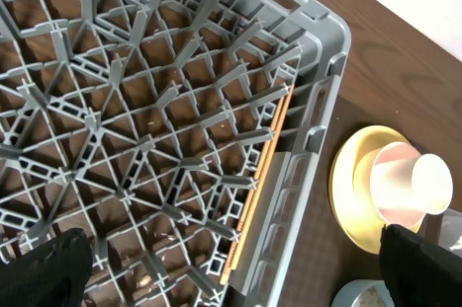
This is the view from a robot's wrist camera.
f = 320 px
Input: What planar nudge makes the fingers point straight at the light blue bowl at (x=355, y=287) in inches? Tell me briefly.
Output: Just 6.6in right and 12.1in down.
Input: if the hand moves 21in straight ahead, does it still fall short of the light blue bowl at (x=355, y=287)
Output: No.
